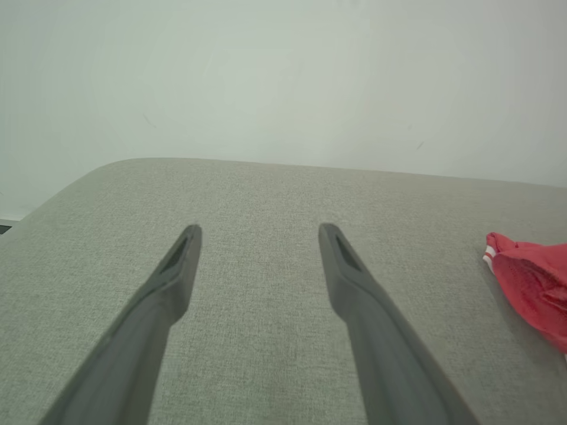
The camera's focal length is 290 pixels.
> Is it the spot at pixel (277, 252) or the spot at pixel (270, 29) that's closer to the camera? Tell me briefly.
It's the spot at pixel (277, 252).
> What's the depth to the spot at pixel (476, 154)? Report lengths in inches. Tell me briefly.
Roughly 26.0 inches.
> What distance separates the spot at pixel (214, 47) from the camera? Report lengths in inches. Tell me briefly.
It's roughly 21.3 inches from the lens.
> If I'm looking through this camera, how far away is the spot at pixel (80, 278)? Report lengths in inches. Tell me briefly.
9.0 inches.
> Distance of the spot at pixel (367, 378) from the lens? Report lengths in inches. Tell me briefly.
The depth is 2.7 inches.
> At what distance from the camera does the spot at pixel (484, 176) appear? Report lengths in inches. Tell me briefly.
Looks like 27.0 inches.
